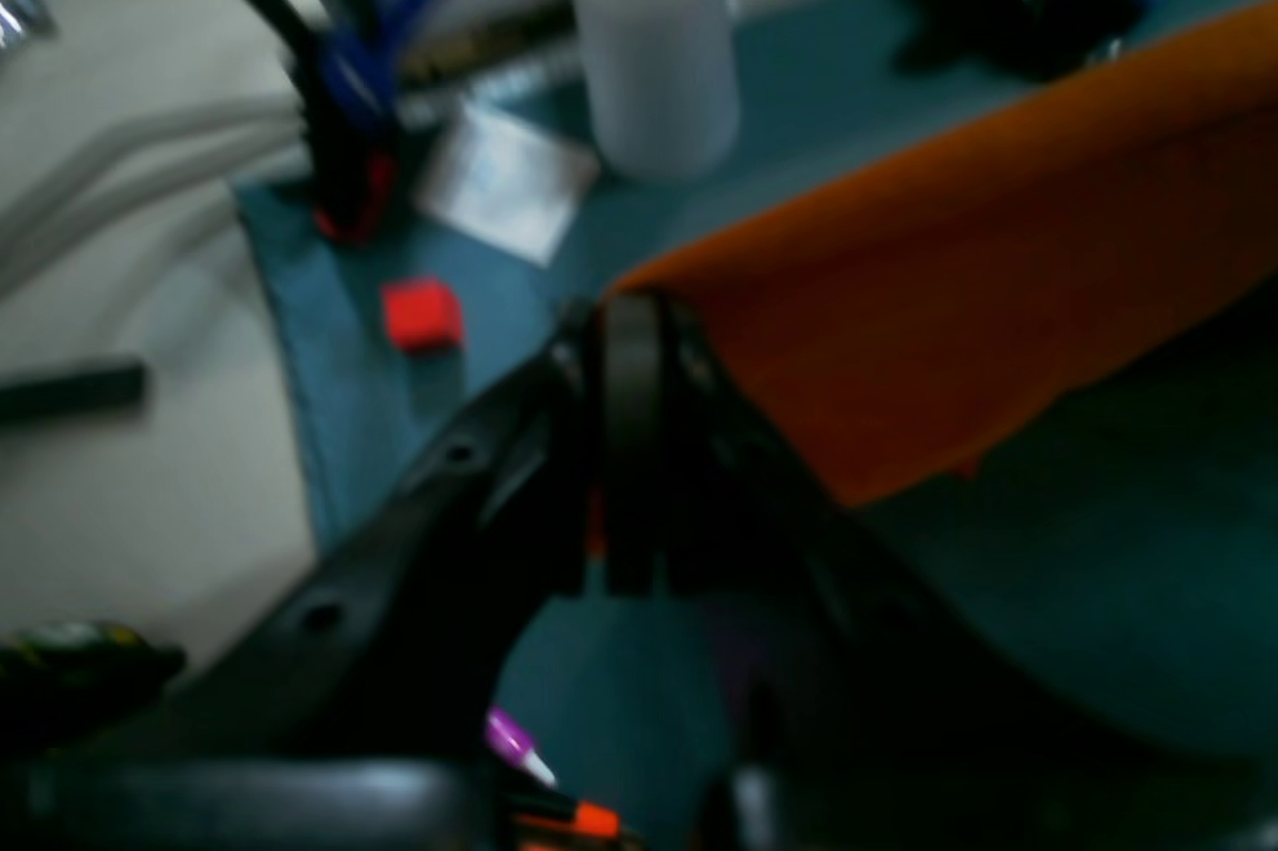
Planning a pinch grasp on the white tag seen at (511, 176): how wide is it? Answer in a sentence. The white tag seen at (511, 176) measures 0.090 m across.
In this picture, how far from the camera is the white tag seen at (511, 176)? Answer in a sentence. The white tag seen at (511, 176) appears at a camera distance of 0.389 m.
